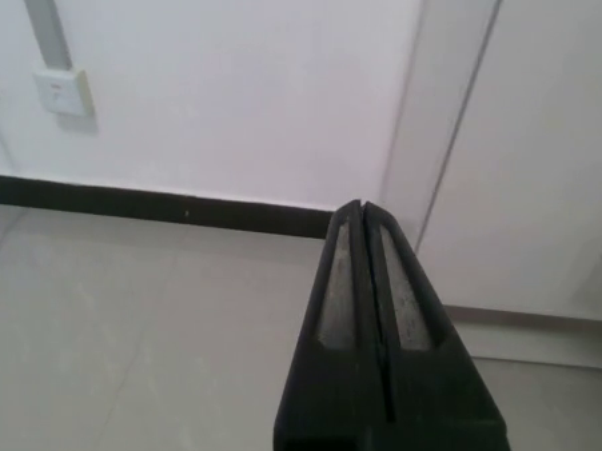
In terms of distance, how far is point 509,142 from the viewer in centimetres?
49.4

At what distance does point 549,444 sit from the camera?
68.6 cm

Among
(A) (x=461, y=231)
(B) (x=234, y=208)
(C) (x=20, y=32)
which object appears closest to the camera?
(A) (x=461, y=231)

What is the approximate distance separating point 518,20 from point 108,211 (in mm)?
843

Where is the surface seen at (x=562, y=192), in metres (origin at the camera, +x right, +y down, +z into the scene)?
(0.337, -0.042, 0.539)

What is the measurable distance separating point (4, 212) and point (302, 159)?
646mm

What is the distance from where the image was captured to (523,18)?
1.344ft

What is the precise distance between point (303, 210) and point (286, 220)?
1.86 inches

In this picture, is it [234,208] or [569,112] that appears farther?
[234,208]

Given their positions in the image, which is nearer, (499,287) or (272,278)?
(499,287)

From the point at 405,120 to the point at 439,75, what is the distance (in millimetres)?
194

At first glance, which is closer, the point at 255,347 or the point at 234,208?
the point at 255,347

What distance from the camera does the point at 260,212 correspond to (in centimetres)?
93.5

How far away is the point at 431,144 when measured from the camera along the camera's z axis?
0.562 metres

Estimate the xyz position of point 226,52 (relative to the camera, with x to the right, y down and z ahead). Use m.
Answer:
(-0.128, -0.295, 0.749)

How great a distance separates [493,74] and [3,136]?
2.924ft

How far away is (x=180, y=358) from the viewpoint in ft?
2.451

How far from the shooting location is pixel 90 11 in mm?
724

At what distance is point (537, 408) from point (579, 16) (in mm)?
638

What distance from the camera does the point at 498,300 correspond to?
679 mm

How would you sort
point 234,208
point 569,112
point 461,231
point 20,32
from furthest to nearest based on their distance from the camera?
point 234,208, point 20,32, point 461,231, point 569,112

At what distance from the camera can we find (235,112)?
813 mm

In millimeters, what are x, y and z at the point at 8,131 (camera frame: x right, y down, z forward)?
(-565, -182, 863)
